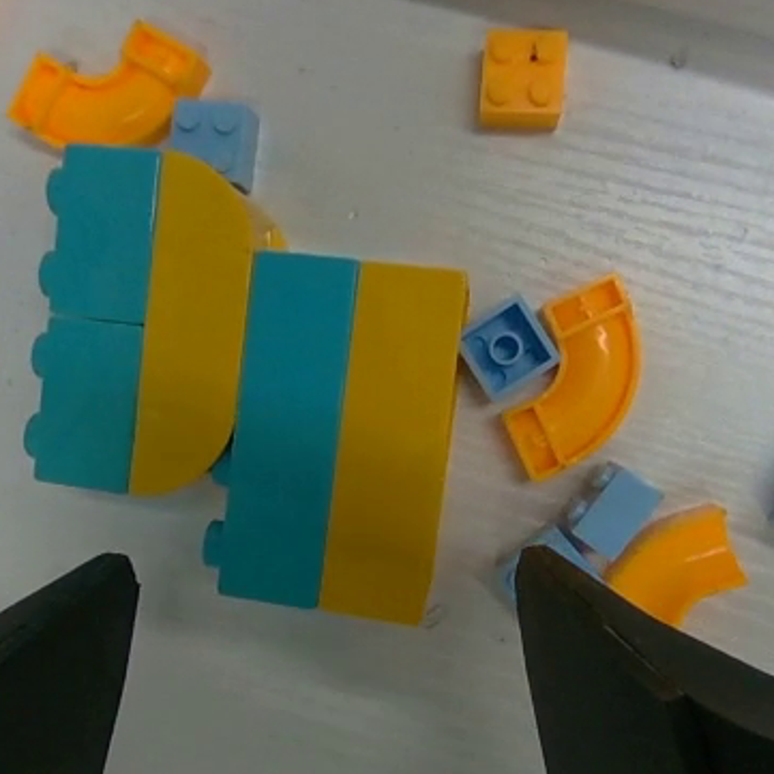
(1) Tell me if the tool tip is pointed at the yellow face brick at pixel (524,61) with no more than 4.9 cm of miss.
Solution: No.
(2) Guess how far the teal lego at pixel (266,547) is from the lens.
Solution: 15.6 cm.
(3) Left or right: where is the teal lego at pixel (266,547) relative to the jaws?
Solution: Left.
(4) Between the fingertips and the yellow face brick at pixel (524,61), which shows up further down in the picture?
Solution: The fingertips.
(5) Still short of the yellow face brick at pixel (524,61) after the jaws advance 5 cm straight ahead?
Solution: Yes.
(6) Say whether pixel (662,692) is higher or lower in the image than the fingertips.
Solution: Lower.
